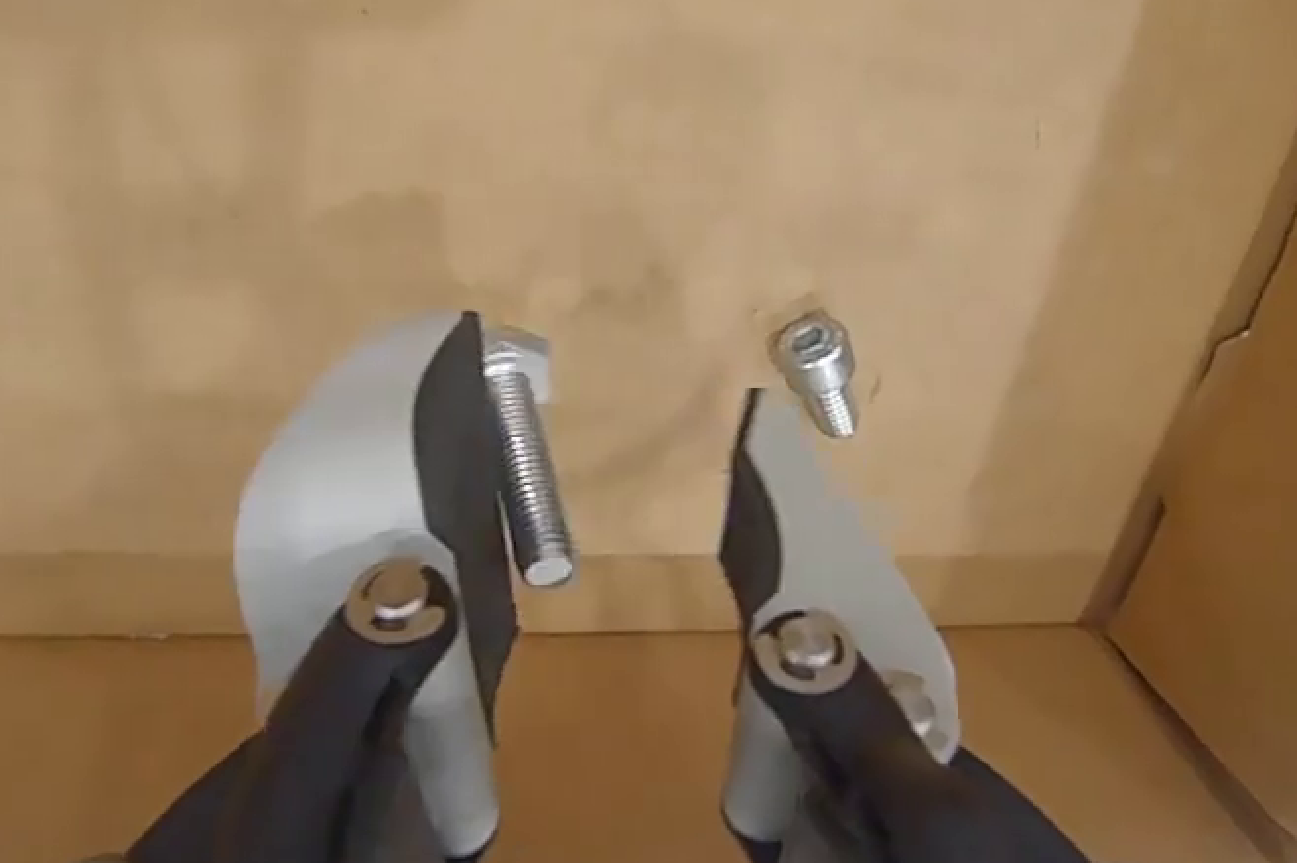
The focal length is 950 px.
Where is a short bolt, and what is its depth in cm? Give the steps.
Pixel: (820, 375)
Edge pixels: (794, 317), (853, 435)
Apparent size = √((853 - 794)² + (435 - 317)²) = 132 px
True size ≈ 2.4 cm
Depth = focal length × true size / apparent size = 950 × 2.4 / 132 = 17.3 cm
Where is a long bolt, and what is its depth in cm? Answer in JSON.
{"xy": [527, 467], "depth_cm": 12.7}
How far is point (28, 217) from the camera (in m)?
0.14
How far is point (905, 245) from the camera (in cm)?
16.2
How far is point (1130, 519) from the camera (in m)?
0.20
